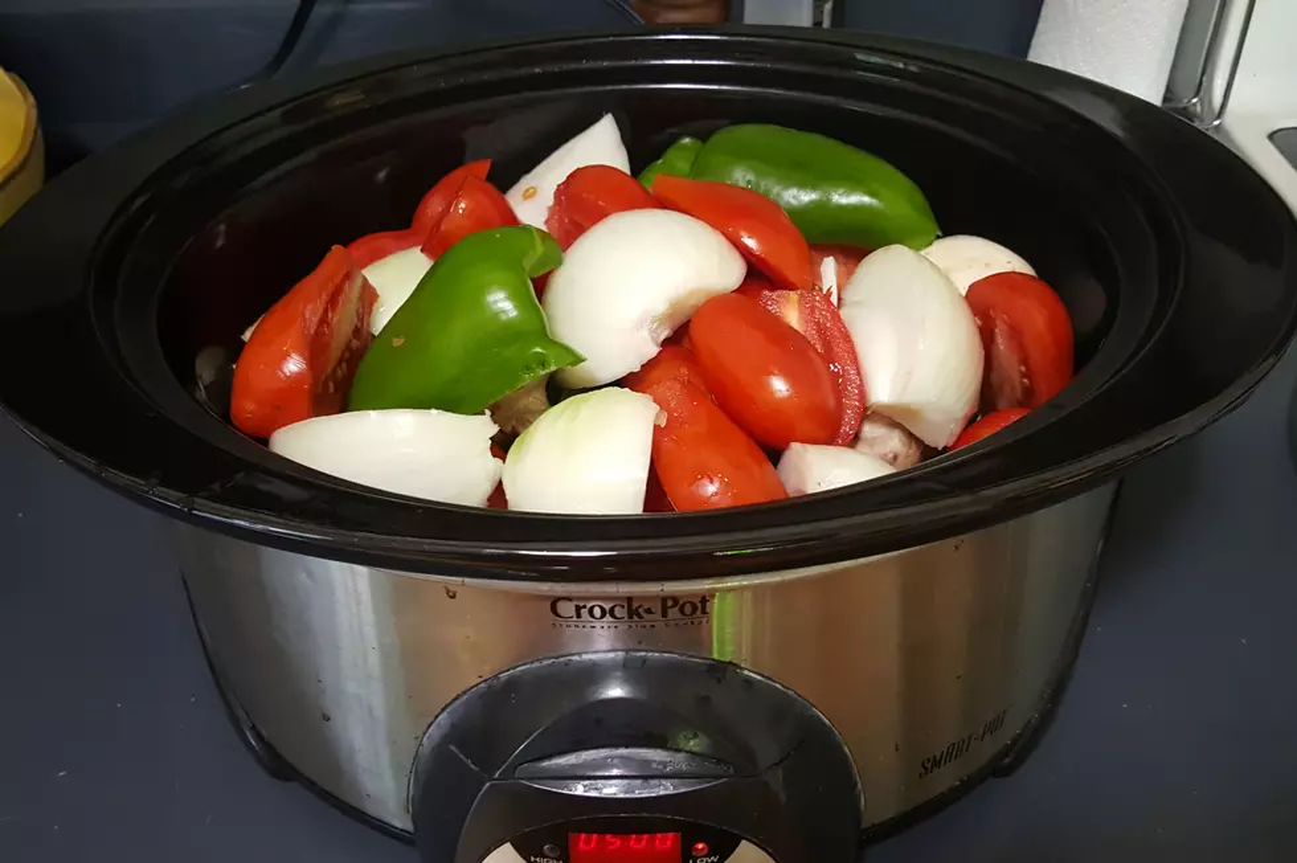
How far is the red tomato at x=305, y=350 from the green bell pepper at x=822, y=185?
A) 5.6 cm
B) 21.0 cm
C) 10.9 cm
B
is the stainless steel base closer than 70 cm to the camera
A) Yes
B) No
A
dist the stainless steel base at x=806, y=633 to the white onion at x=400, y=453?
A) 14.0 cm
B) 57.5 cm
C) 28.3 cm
A
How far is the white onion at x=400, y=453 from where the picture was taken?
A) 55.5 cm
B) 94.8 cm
A
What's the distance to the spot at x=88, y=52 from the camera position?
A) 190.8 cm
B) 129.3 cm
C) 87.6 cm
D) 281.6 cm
C
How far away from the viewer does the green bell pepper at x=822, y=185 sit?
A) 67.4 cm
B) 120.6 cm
A
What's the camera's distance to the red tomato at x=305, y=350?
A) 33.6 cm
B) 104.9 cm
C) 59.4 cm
C
